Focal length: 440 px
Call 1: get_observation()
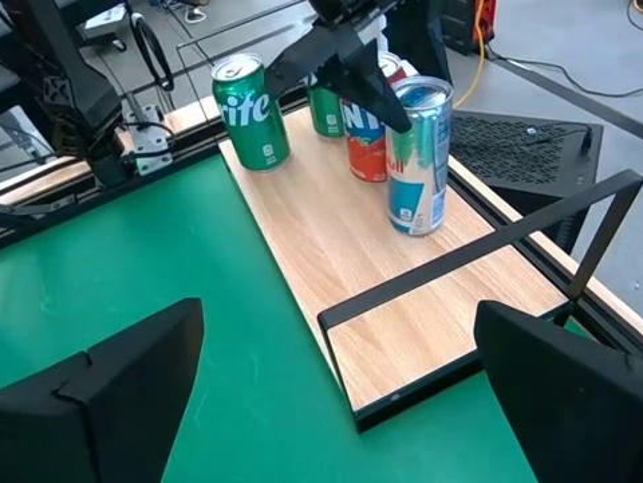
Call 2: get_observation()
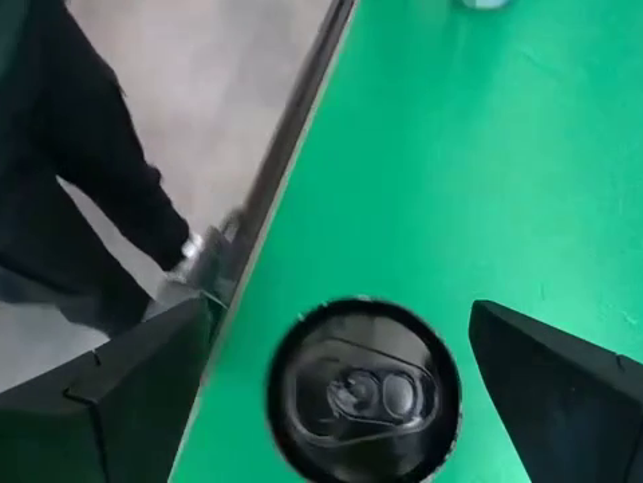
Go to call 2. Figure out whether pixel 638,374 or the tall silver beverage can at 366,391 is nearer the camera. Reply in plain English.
The closer one is pixel 638,374.
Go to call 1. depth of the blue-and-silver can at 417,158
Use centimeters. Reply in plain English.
It's 36 centimeters away.
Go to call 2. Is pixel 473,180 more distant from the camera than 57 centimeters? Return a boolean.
false
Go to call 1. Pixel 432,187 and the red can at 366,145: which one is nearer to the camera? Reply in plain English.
That's pixel 432,187.
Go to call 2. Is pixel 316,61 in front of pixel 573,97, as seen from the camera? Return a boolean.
false
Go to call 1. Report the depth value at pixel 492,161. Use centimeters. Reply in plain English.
I'd say 93 centimeters.
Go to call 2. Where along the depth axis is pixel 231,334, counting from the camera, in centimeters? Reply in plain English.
That's 29 centimeters.
